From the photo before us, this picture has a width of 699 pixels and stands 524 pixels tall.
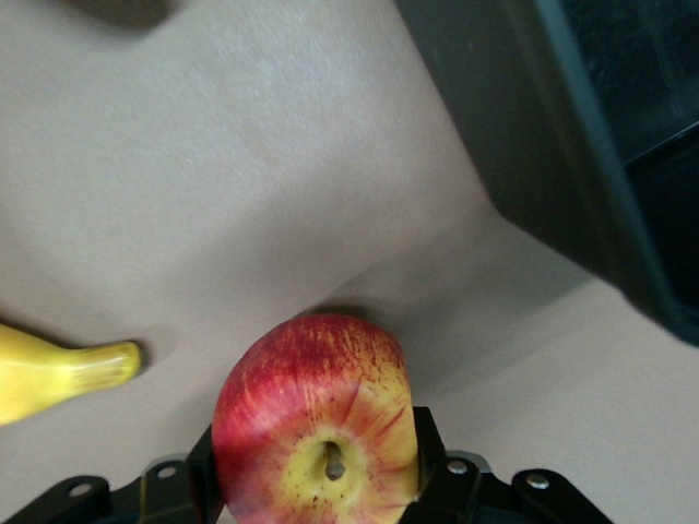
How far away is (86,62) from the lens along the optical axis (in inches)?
6.08

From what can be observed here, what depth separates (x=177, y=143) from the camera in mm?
163

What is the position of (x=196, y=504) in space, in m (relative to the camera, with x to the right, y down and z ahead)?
(-0.038, 0.058, 0.103)

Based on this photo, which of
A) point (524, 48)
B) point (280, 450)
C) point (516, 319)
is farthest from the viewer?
point (516, 319)

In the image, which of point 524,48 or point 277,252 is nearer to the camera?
point 524,48

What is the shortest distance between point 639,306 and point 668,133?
0.126 meters

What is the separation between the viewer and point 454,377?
193mm

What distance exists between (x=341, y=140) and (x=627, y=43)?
11.6 cm

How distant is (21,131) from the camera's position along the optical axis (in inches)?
6.26

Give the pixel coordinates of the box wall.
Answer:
(612, 217)

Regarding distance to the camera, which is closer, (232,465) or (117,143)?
(232,465)

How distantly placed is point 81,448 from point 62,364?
0.054 m

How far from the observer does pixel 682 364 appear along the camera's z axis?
198mm

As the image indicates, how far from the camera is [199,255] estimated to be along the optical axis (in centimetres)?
17.4

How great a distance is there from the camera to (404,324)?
18.5 cm

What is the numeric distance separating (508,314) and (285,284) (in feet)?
0.323

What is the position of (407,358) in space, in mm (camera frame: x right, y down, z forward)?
(25, 41, 189)

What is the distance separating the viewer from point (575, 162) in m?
0.081

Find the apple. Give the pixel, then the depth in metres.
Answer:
(310, 404), 0.124 metres
